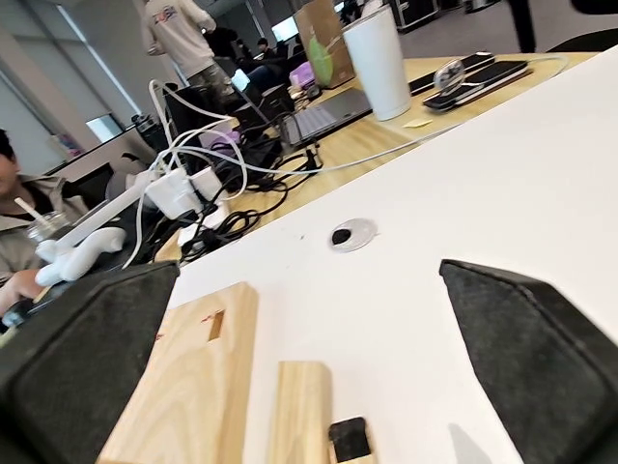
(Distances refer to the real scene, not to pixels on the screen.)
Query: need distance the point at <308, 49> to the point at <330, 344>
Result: Approximately 1223 mm
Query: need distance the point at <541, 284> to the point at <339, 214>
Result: Approximately 313 mm
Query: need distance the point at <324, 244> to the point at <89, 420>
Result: Approximately 285 mm
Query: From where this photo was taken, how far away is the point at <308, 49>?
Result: Approximately 1122 mm
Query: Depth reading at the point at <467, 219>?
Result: Approximately 265 mm
